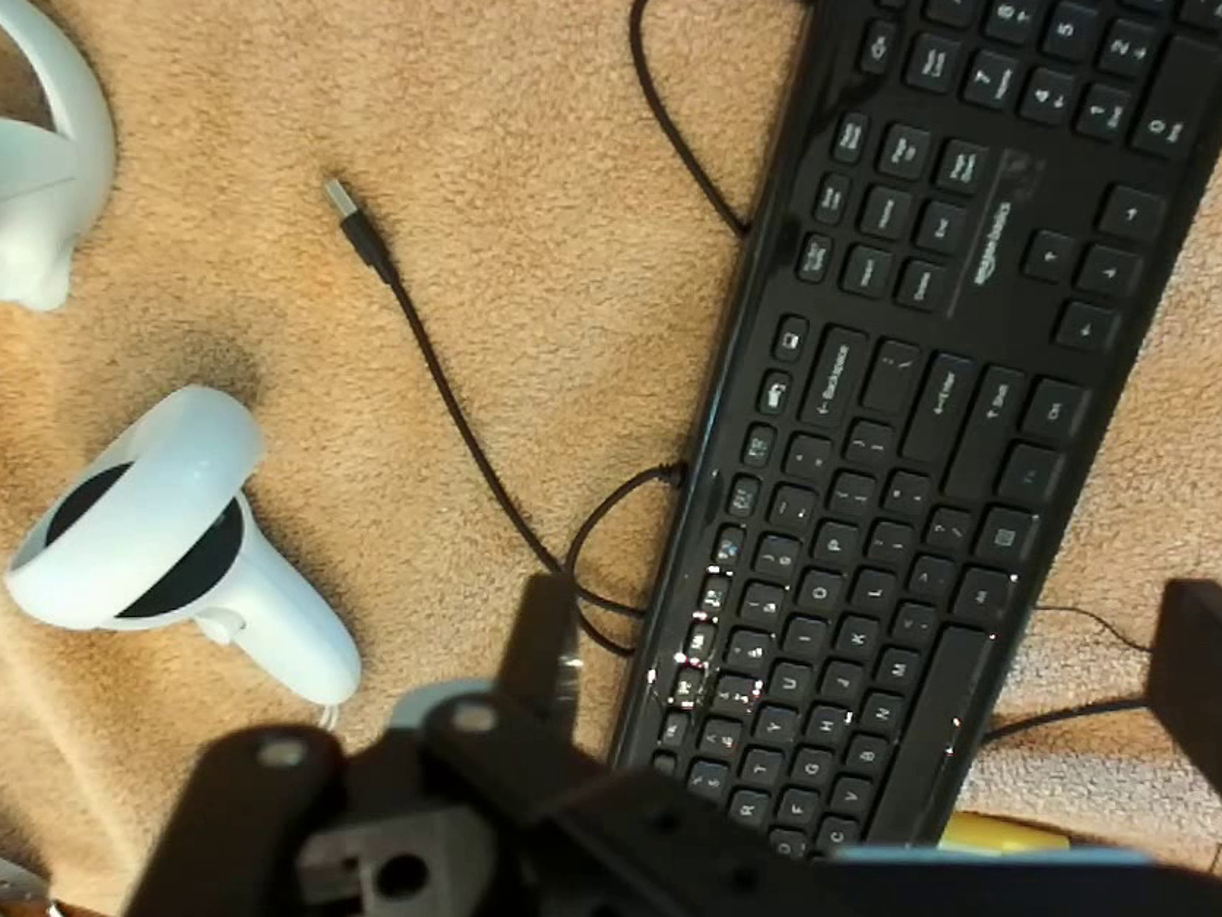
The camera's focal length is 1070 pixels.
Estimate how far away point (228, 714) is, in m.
0.442
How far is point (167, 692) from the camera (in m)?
0.438
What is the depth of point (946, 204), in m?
0.340
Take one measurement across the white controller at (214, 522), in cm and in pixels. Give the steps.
Real span ≈ 7.5 cm
Edges: (184, 622), (248, 411)
Span in pixels = √((248 − 184)² + (622 − 411)²) = 220 px
